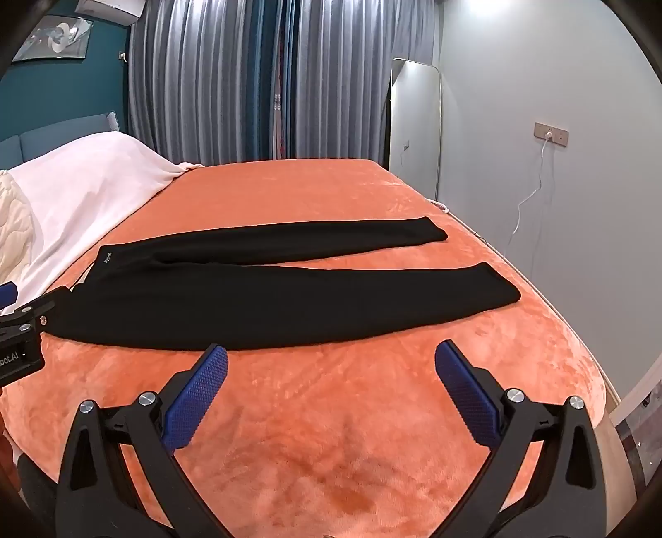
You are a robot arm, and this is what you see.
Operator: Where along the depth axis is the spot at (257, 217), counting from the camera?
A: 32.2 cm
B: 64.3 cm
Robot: B
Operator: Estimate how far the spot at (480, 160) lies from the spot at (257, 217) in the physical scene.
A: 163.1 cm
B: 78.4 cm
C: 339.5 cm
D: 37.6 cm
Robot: A
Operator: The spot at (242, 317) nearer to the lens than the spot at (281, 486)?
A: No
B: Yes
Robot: A
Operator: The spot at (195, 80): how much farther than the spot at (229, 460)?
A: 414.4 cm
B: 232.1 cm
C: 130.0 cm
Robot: C
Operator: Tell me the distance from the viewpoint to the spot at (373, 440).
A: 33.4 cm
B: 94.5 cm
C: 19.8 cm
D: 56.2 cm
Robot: C
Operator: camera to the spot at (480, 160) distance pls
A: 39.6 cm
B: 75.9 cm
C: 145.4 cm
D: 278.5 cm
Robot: C
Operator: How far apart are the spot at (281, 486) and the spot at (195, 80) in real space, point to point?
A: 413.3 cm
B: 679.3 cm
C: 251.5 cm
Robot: C
